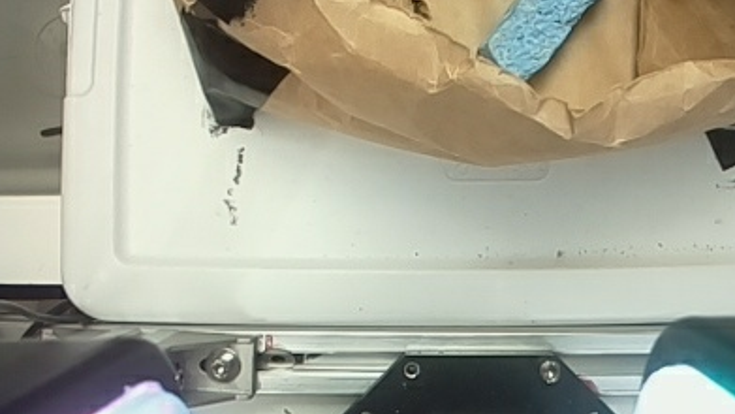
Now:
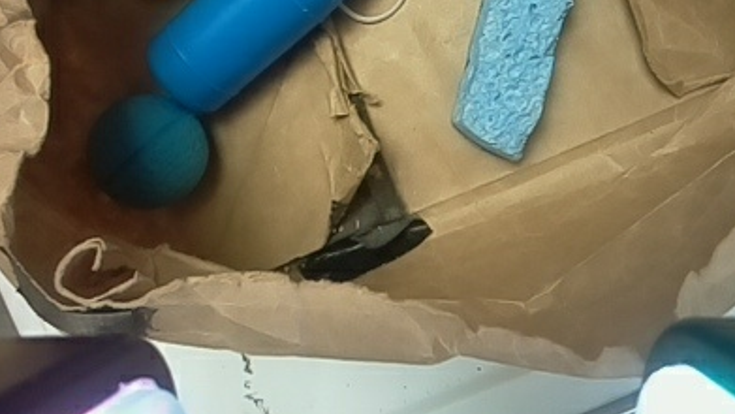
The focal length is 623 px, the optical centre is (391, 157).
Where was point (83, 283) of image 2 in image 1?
out of view
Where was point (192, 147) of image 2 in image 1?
out of view
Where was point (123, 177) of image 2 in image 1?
out of view
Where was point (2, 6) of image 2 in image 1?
out of view
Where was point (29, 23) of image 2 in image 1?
out of view
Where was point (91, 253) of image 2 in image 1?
out of view
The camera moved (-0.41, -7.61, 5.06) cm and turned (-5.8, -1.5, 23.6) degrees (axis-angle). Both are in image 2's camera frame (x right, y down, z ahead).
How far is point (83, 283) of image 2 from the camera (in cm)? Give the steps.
In image 1: out of view, so can't triangulate
Depth ≈ 10.8 cm
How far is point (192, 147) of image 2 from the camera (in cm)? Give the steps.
In image 1: out of view, so can't triangulate
Depth ≈ 21.2 cm
